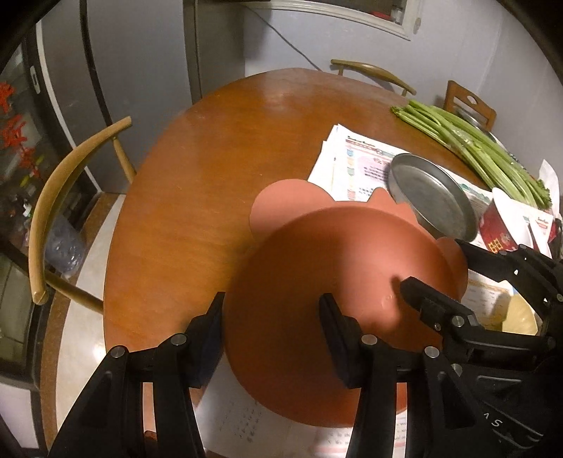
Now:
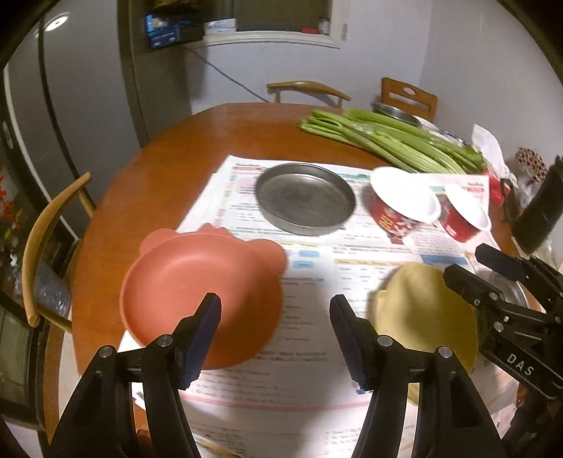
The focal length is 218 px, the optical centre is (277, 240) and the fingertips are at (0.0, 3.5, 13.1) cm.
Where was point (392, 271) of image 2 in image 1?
[499, 297]
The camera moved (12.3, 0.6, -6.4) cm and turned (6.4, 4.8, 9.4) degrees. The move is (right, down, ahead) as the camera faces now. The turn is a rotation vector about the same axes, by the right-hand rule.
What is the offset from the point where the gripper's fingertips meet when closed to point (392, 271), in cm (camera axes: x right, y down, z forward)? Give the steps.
In image 1: (499, 297)
Lens distortion: too large to triangulate
Depth ≈ 22.9 cm
Right of the camera ≈ 13.5 cm
Down from the camera ≈ 3.6 cm
Offset = (right, down, depth) - fingertips = (13.5, 3.6, 22.9) - (0.0, 3.5, 13.1) = (13.5, 0.1, 9.8) cm
Between the fingers? no
